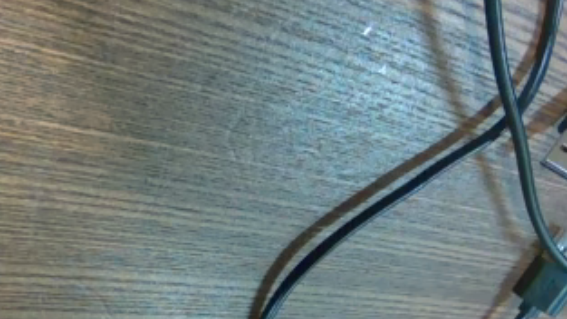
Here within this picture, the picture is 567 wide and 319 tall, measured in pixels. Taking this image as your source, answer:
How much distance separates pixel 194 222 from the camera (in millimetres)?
143

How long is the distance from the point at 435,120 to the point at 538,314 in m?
0.112

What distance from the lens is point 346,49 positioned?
0.146 m

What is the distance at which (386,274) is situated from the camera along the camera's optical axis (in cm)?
18.8

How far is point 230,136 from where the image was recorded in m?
0.139

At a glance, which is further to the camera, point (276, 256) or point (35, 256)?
point (276, 256)

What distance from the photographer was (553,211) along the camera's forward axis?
0.218 metres

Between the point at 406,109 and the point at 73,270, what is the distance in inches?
3.76

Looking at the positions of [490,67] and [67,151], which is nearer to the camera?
[67,151]

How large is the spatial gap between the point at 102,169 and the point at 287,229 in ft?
0.182

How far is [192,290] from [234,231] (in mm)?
19

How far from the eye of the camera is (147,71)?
0.122 metres

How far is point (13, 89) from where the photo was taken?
108 millimetres

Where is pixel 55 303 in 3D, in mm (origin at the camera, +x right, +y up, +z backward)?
(-54, -34, -131)

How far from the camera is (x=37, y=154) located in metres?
0.116

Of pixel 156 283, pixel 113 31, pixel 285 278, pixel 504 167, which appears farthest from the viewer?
pixel 504 167

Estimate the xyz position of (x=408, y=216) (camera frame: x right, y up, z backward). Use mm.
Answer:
(35, -17, -182)

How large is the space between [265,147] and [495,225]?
0.097m

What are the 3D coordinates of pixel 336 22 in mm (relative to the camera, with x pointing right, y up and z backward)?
(11, 32, -142)

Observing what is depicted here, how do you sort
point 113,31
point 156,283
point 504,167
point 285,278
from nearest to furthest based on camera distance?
1. point 113,31
2. point 156,283
3. point 285,278
4. point 504,167

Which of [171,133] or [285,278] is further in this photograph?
[285,278]

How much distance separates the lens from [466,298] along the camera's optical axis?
0.214m

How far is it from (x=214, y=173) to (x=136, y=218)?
0.021m
